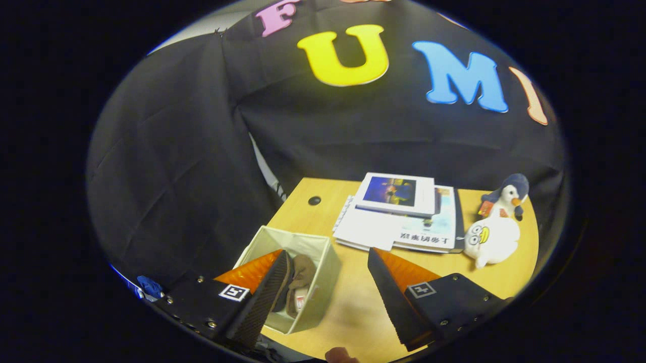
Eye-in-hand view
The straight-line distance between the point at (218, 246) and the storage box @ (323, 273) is 77.3 centimetres.
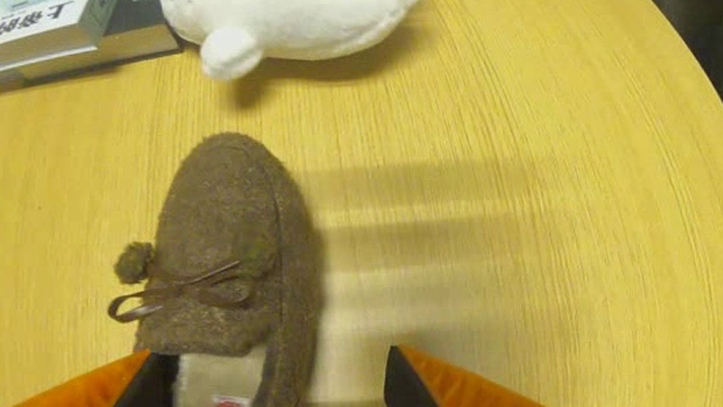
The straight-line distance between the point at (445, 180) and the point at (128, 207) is 20.5 centimetres.
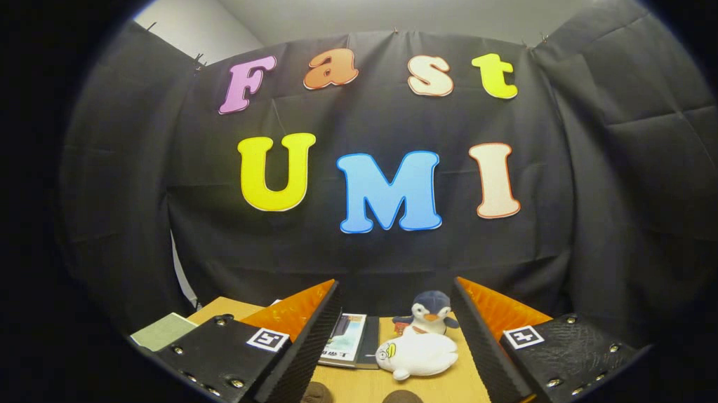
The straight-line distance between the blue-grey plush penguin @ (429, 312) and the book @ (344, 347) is 23.9 centimetres.
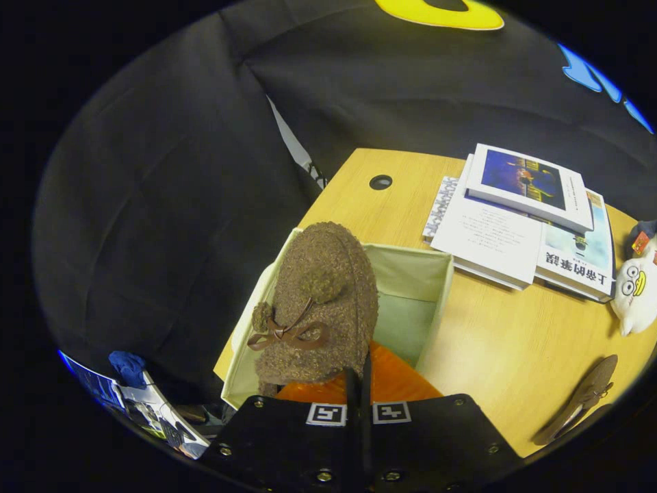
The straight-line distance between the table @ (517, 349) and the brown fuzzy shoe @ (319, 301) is 32.5 centimetres.
